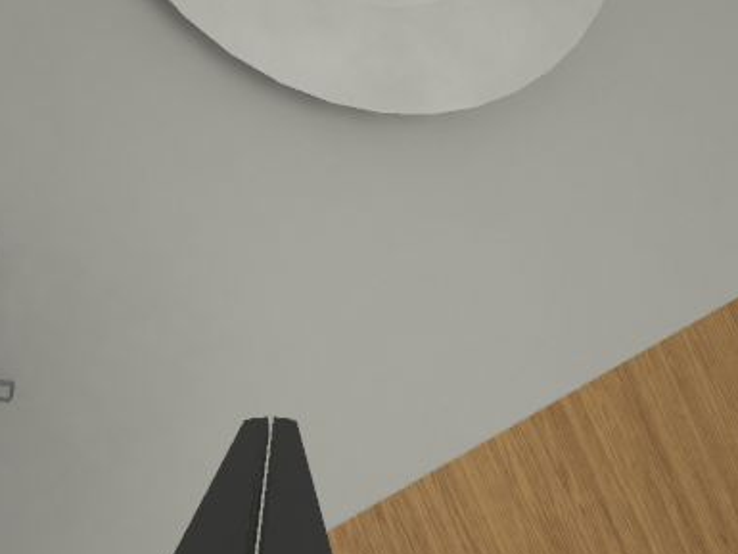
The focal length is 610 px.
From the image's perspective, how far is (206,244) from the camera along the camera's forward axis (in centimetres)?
25.1

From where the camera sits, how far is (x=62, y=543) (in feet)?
0.719

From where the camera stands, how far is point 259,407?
25.0cm

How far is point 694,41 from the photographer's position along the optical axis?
13.97 inches

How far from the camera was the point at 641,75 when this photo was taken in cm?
33.9

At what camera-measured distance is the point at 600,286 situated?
31.4 centimetres

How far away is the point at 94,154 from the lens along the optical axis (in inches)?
9.47

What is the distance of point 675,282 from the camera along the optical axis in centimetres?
33.0

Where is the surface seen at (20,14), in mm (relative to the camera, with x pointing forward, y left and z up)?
(238, 141, 106)

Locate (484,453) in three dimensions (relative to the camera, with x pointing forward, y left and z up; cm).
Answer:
(121.0, -22.4, -35.2)

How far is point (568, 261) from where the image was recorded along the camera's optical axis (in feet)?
1.016
